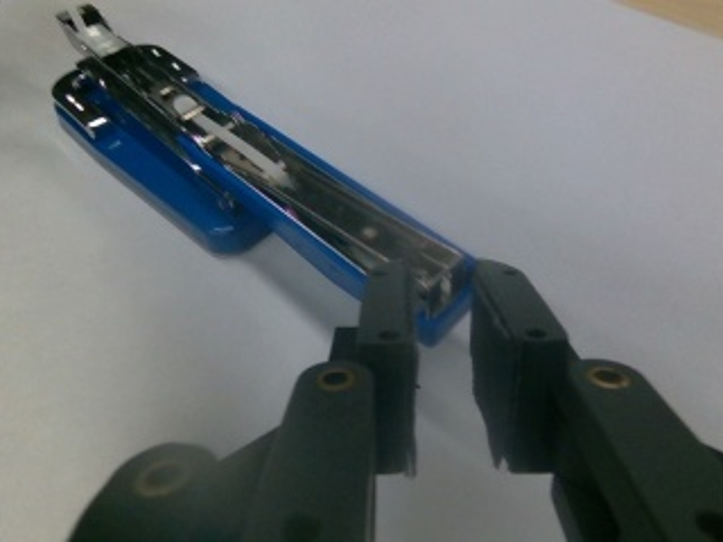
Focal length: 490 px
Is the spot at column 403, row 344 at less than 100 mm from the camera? Yep.
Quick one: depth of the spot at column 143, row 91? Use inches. Roughly 7.5 in.
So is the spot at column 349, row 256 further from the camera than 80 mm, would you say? Yep.
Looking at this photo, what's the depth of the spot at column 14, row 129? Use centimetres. Approximately 23.1 cm.
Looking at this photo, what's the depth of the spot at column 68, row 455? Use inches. Somewhere near 5.5 in.
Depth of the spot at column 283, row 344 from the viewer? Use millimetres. 155 mm, roughly.
